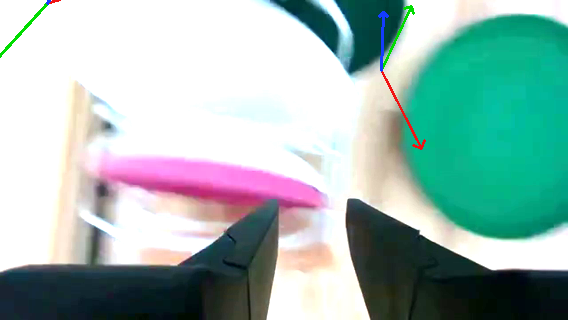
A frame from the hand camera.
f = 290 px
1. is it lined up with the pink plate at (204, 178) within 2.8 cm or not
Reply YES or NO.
NO
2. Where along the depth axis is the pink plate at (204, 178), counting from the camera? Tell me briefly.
Looks like 16.9 cm.
